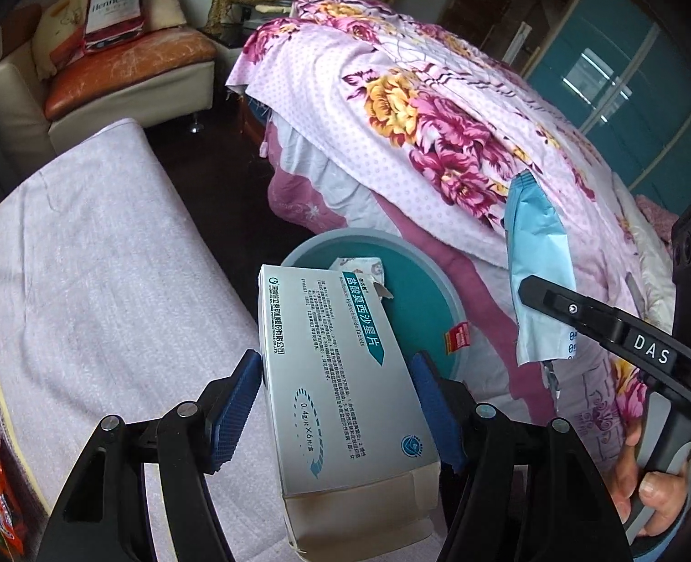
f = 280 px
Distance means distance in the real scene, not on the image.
line length pixel (422, 479) to pixel (553, 344)	117 mm
nearest pick (pixel (461, 154), pixel (479, 356))	Pixel (461, 154)
camera-to-pixel (422, 479) distance	80 mm
straight-line distance pixel (365, 55) to pixel (479, 356)	542 mm
pixel (461, 154) to pixel (470, 424) straight line	317 mm
range to pixel (470, 424)	70 mm
